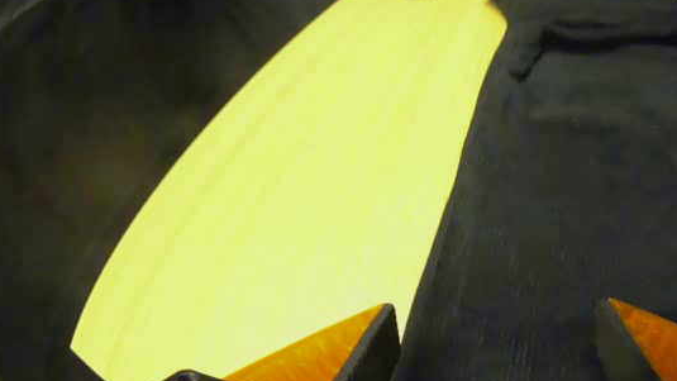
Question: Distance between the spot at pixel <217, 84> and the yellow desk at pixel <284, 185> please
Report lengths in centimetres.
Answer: 61.7 cm

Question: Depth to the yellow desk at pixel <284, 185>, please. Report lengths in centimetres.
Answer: 27.4 cm

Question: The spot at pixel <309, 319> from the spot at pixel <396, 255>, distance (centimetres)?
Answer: 6.1 cm

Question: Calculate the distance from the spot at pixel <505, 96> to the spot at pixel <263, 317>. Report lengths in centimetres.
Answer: 22.1 cm

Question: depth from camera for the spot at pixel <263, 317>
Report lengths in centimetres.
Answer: 21.1 cm

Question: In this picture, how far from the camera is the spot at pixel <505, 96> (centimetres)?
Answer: 24.8 cm

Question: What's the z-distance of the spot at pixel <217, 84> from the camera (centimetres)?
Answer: 79.8 cm

